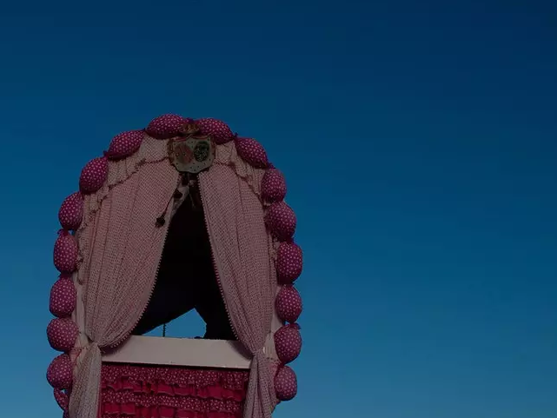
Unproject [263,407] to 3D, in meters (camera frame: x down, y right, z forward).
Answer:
(1.81, -0.15, 7.50)

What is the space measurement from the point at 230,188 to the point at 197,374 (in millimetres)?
1887

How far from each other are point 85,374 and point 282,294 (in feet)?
6.73

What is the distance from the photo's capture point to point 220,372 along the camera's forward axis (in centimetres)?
773

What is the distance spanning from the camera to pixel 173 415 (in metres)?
7.57

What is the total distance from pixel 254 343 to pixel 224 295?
0.54m

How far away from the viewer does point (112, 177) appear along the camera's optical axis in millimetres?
8064

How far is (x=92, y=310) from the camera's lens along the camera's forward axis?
24.7 ft

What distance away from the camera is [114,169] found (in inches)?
319

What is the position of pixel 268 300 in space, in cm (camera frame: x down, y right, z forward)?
(89, -11, 799)

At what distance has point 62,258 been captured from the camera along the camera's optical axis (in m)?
7.60

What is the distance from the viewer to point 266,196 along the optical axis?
8.37 metres

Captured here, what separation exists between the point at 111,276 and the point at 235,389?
1.58 m

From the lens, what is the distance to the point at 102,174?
26.1ft

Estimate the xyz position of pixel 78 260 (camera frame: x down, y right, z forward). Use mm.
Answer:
(492, -1914, 7703)

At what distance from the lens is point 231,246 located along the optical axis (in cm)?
804

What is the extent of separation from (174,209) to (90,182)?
2.92 ft

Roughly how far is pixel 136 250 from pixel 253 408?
185 centimetres
